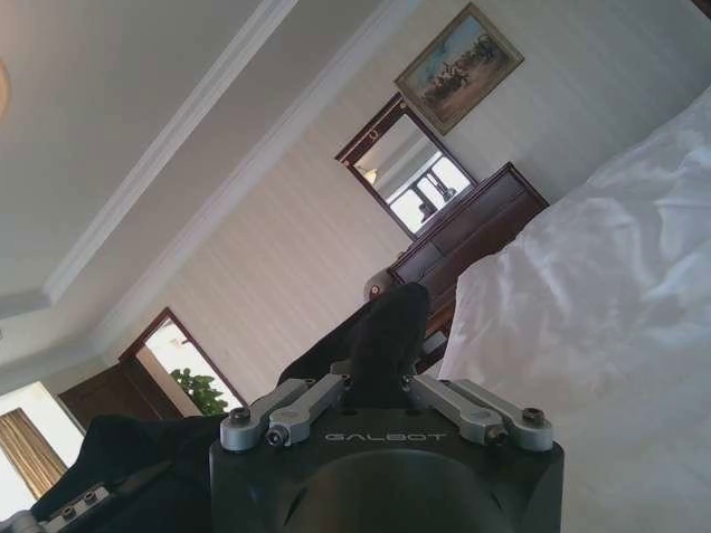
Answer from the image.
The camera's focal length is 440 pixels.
In this picture, how far from the camera is the surface at column 46, row 193, in metres? Tell me briefly.
Maybe 2.64 metres.
Depth-wise, the surface at column 179, row 220 or the surface at column 113, row 84: which comes first? Answer in a sentence.
The surface at column 113, row 84 is closer to the camera.
What's the camera's distance to the surface at column 561, row 165, in metres? Answer in a sentence.
The surface at column 561, row 165 sits about 3.32 metres away.
Is it the case that the surface at column 105, row 88 is closer to the camera than the surface at column 65, row 316? Yes or no?
Yes.
How far is the surface at column 104, row 117 from where the picture was taken, in metres? Tell me briefly.
About 2.50 metres from the camera.
